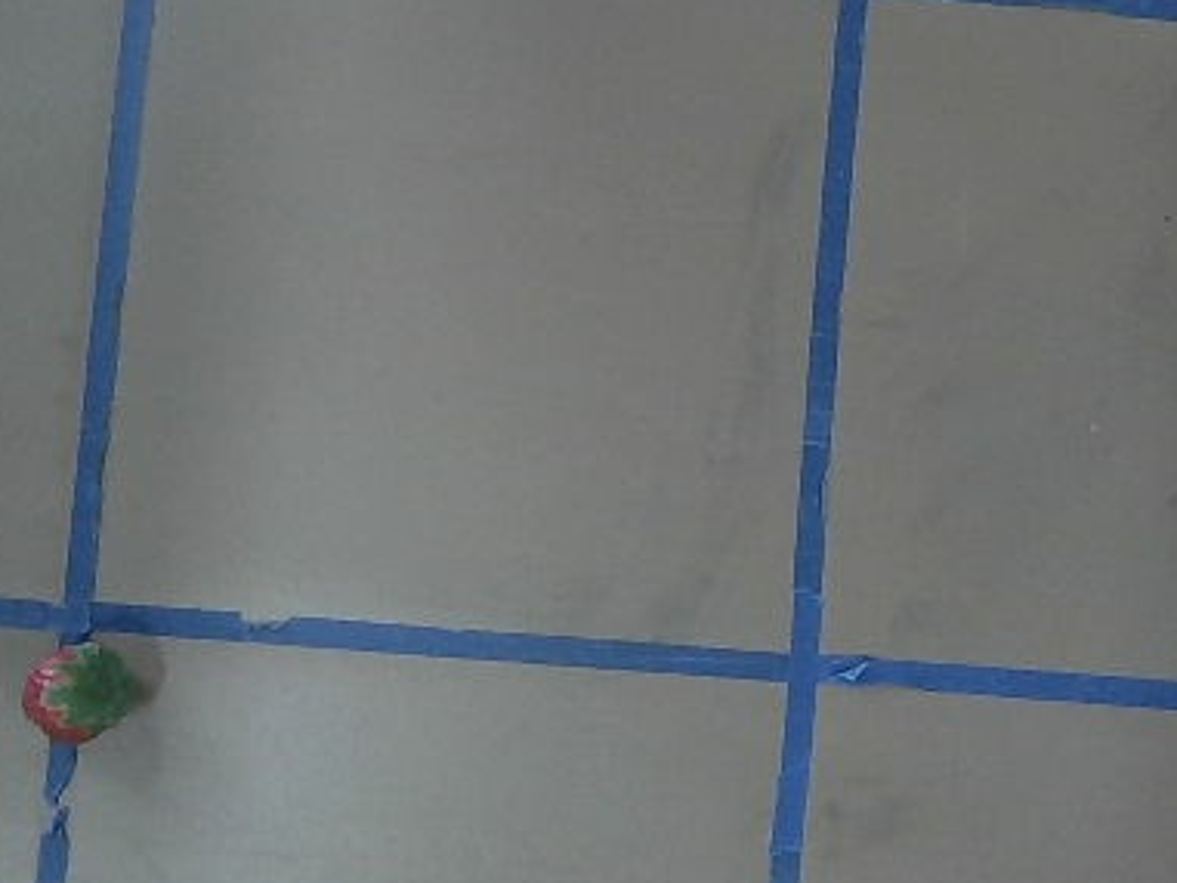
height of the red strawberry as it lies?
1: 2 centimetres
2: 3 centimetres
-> 2
